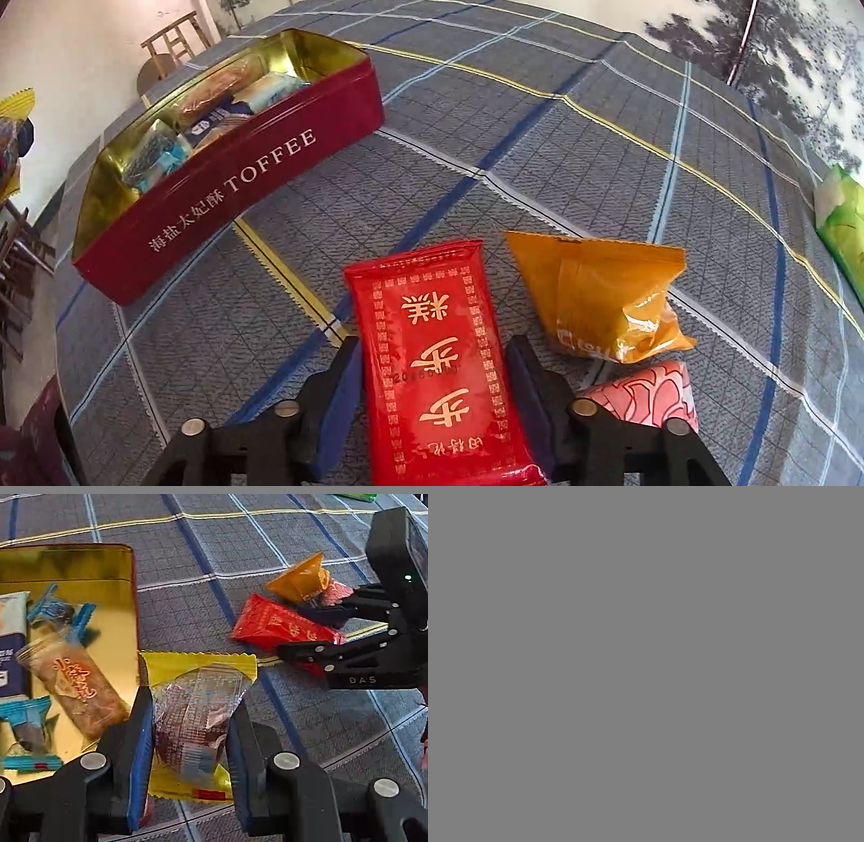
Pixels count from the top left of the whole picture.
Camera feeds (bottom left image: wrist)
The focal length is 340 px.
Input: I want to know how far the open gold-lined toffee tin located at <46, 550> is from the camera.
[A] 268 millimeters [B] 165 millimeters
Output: [A] 268 millimeters
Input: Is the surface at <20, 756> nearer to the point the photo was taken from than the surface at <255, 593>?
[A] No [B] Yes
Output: [B] Yes
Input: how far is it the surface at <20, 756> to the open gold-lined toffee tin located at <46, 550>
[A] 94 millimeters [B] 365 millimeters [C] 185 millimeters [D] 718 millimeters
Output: [C] 185 millimeters
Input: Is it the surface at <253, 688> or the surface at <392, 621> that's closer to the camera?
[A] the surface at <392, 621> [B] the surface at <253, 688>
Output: [A] the surface at <392, 621>
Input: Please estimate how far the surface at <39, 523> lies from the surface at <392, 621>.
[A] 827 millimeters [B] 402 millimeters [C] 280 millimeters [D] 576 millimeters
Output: [B] 402 millimeters
